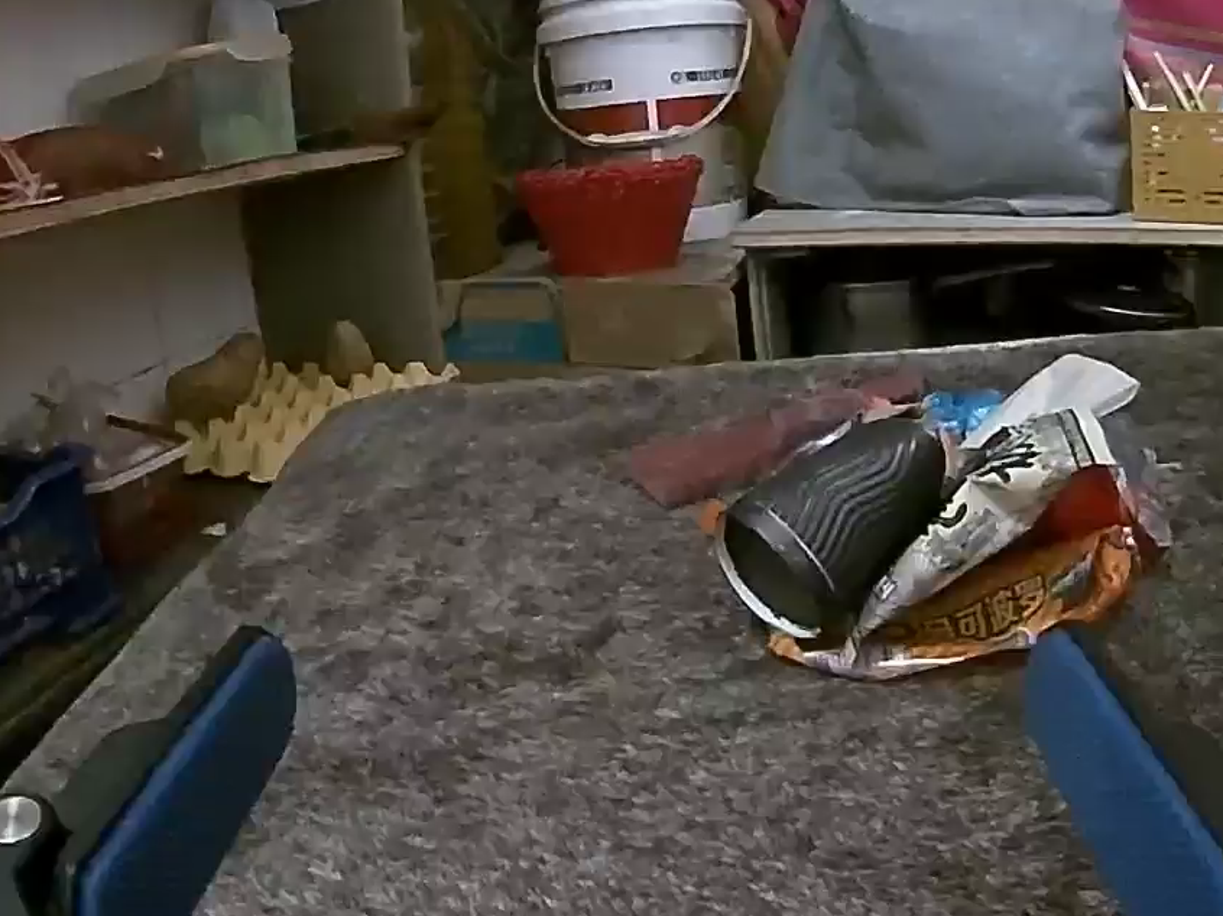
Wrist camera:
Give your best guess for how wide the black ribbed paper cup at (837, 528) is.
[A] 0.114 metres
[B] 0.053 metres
[B] 0.053 metres

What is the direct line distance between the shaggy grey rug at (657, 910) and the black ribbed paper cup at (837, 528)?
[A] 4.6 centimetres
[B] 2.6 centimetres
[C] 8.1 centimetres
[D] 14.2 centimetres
[D] 14.2 centimetres

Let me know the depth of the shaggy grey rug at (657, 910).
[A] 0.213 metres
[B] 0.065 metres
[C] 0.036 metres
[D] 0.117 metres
[A] 0.213 metres

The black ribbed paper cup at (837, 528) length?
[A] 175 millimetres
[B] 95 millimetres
[B] 95 millimetres

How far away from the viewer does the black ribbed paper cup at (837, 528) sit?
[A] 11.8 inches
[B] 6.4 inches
[A] 11.8 inches

